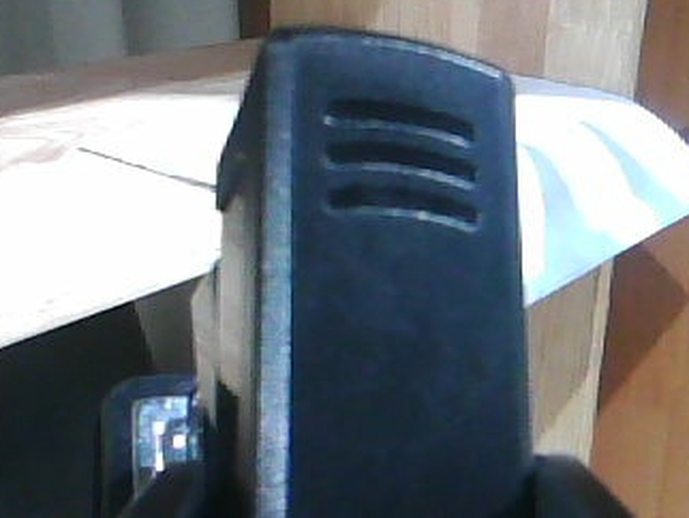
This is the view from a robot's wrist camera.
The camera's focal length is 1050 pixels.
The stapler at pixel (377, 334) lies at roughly 11 centimetres from the camera.
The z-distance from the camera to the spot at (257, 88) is 11 centimetres.
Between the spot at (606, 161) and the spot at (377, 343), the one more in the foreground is the spot at (377, 343).
